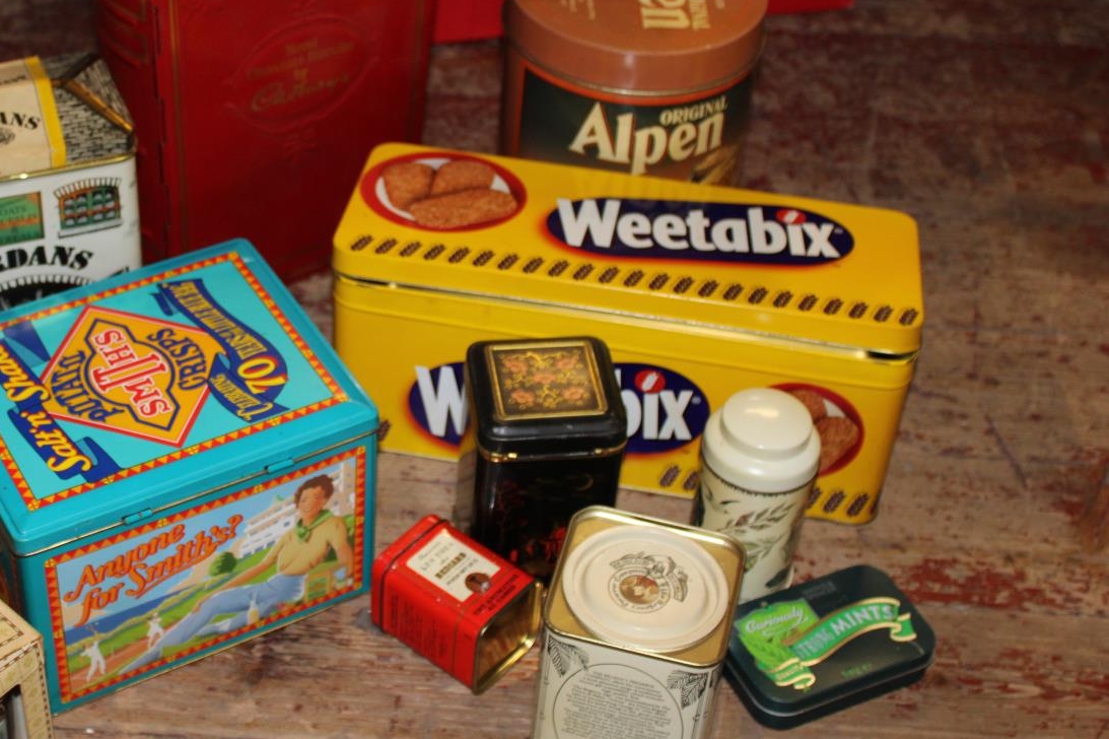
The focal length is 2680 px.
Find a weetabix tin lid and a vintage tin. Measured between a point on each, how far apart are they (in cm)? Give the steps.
Weetabix tin lid: at (634, 248), depth ~ 123.7 cm
Vintage tin: at (634, 294), depth ~ 121.8 cm
Difference across the image ~ 2.2 cm
Depth difference = 123.7 - 121.8 = 1.9 cm
Total distance = sqrt(difference across the image**2 + depth difference**2) = sqrt(2.2**2 + 1.9**2) = 2.9 cm
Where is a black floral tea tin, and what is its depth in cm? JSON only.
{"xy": [537, 443], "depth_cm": 115.4}
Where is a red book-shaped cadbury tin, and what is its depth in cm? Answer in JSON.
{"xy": [265, 41], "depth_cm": 129.9}
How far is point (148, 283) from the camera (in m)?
1.232
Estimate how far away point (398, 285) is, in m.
1.232
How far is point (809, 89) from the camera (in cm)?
153.1
